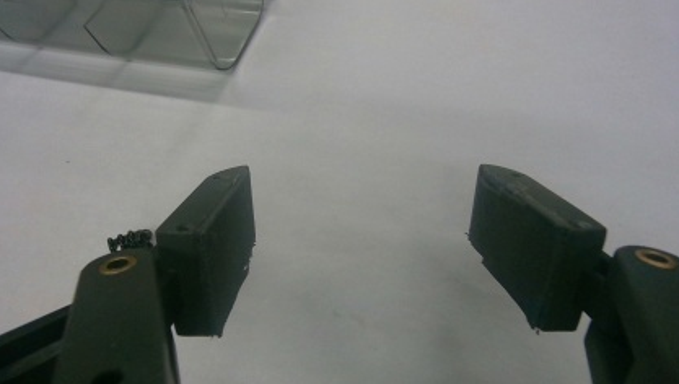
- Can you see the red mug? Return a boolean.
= False
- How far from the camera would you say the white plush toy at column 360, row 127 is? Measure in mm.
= Not visible
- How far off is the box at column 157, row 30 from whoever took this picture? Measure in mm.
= 148
